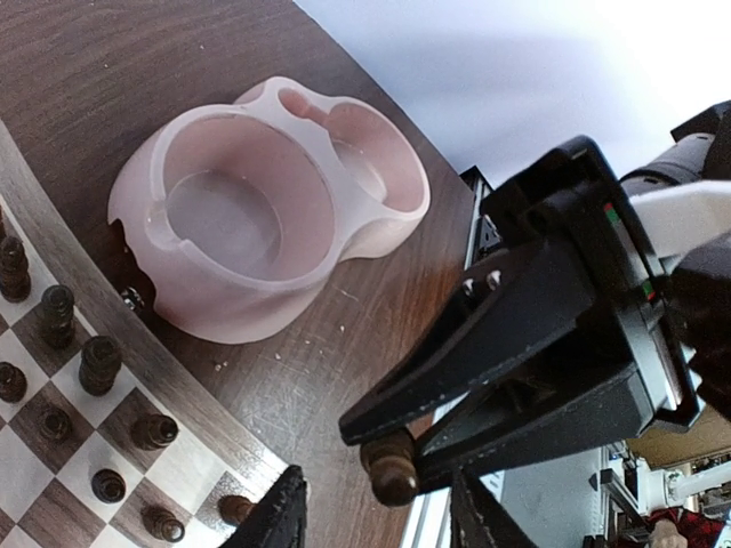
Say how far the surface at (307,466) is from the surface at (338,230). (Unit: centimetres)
15.8 cm
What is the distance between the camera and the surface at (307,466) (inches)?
8.9 in
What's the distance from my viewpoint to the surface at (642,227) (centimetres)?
9.0 cm
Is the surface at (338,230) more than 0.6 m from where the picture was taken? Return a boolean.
False
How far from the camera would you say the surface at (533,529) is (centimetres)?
37.5 cm
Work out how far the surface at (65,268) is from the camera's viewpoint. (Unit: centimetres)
14.6 cm
